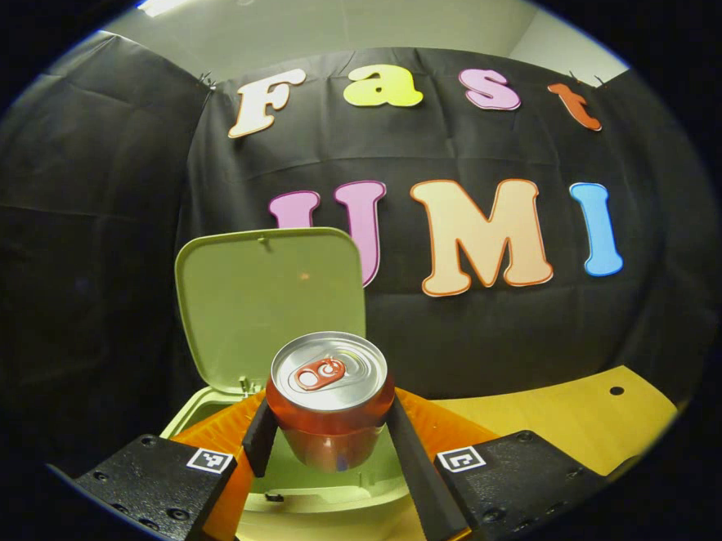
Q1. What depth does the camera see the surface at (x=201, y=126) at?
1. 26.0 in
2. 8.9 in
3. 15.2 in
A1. 1.

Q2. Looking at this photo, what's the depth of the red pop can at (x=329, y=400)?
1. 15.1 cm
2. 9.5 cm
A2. 2.

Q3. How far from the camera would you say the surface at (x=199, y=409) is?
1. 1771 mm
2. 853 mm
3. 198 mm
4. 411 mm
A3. 3.

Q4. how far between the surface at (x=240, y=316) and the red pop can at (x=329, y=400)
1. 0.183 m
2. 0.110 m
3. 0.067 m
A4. 1.

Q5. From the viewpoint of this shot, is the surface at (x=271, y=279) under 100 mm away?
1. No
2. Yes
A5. 1.

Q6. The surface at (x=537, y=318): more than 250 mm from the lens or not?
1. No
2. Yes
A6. 2.

